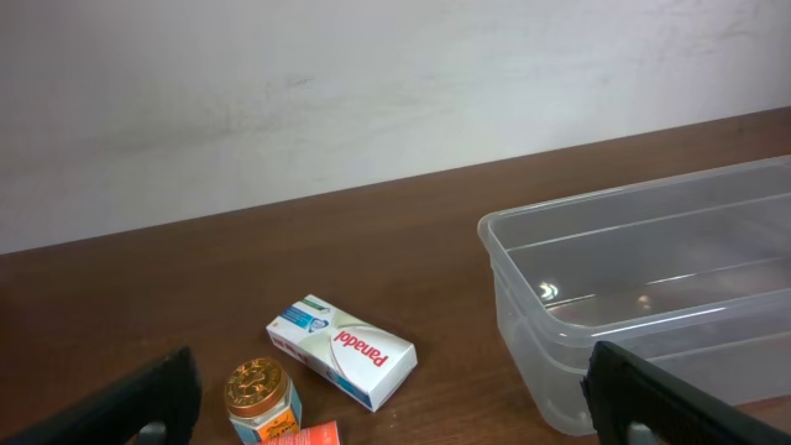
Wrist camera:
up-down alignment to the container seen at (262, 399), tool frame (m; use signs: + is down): +0.13
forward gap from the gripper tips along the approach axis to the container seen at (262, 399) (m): 0.10
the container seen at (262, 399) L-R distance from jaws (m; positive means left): +0.08
